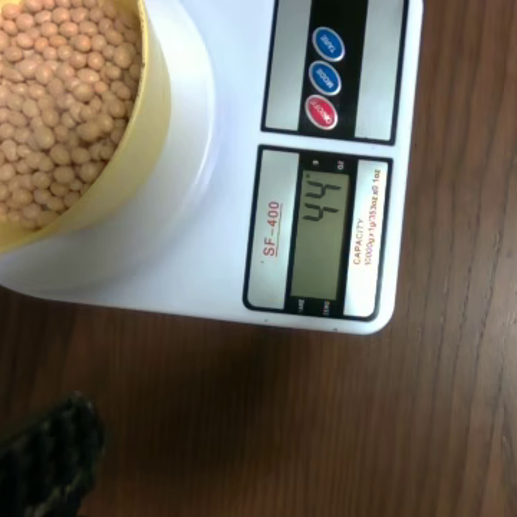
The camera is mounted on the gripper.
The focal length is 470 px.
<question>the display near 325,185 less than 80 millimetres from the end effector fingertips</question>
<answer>no</answer>
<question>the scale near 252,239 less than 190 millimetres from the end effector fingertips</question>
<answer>yes</answer>
